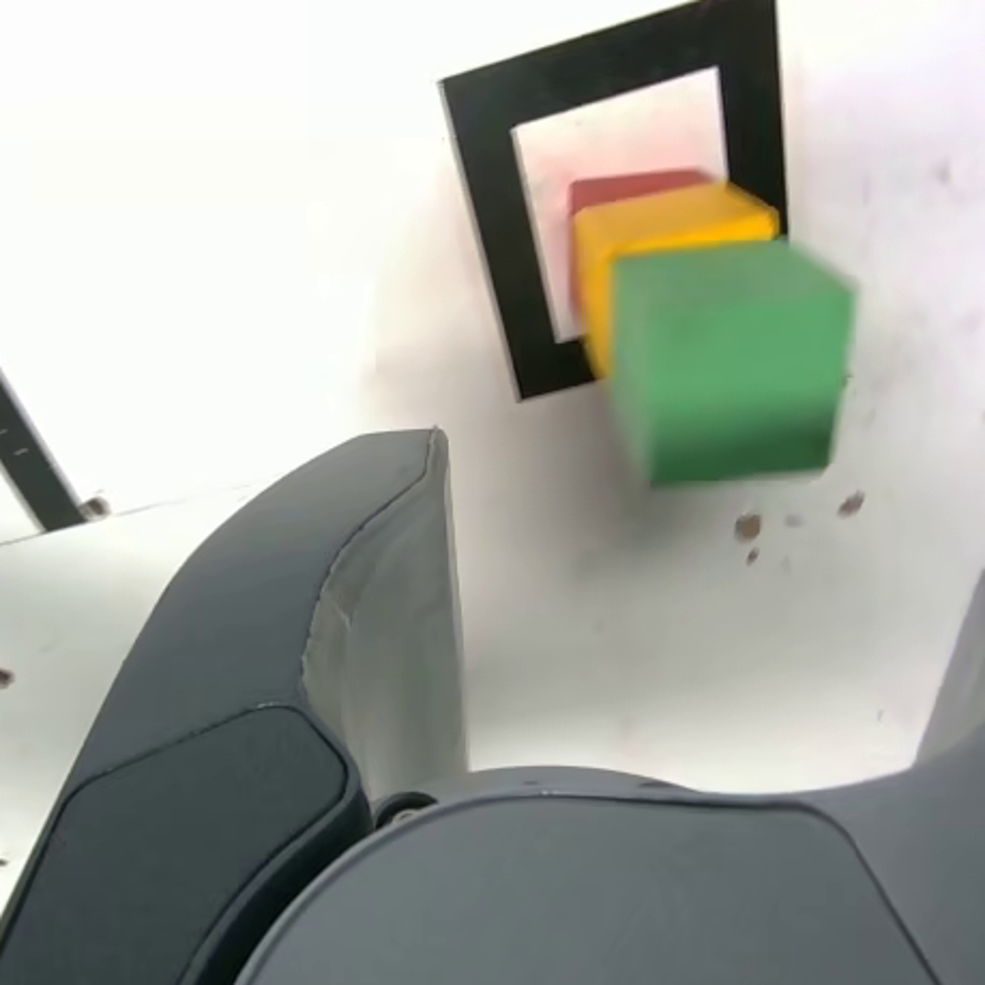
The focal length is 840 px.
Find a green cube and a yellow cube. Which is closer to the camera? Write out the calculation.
Green cube: pixel (728, 333), depth ≈ 15.8 cm
Yellow cube: pixel (694, 215), depth ≈ 19.9 cm
Compare the depths: 15.8 < 19.9
Closer to the camera: green cube
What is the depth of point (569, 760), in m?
0.395
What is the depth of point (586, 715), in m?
0.379
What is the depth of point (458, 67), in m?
0.242
